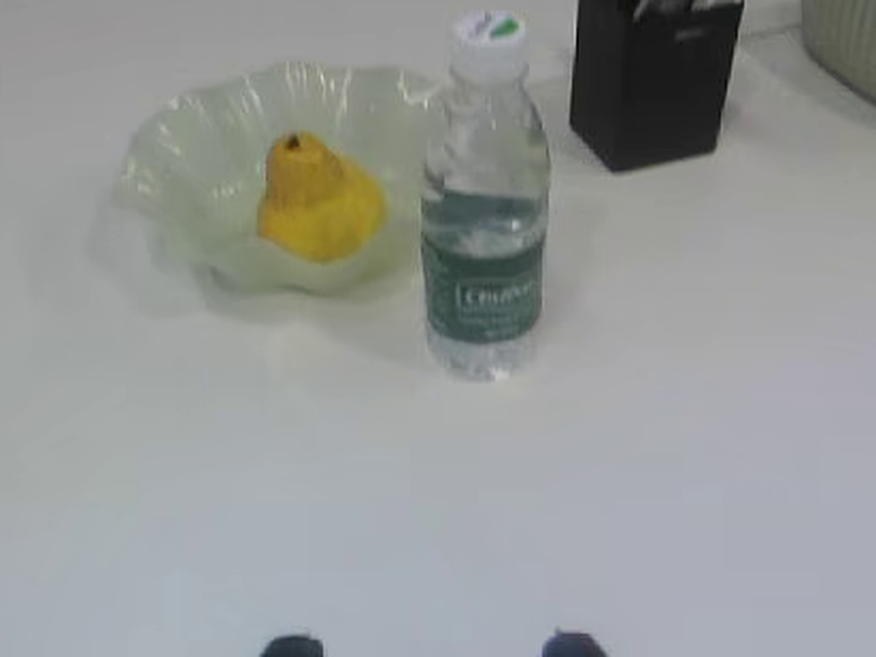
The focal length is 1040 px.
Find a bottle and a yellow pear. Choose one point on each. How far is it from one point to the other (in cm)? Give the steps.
Bottle: at (487, 166), depth ≈ 45.5 cm
Yellow pear: at (322, 209), depth ≈ 56.6 cm
Difference across the image ≈ 8.2 cm
Depth difference = 56.6 − 45.5 = 11.1 cm
Straight-line distance = √(difference across the image² + depth difference²) = √(8.2² + 11.1²) = 13.8 cm
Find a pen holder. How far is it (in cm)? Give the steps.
Pixel: (649, 75)
Edges: (575, 62), (728, 74)
Apparent size = √((728 − 575)² + (74 − 62)²) = 153 px
Real size ≈ 9.6 cm
Distance from the camera = focal length × real size / apparent size = 1040 × 9.6 / 153 = 65.3 cm
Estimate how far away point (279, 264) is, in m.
0.557
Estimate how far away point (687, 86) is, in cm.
64.4
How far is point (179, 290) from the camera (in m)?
0.608
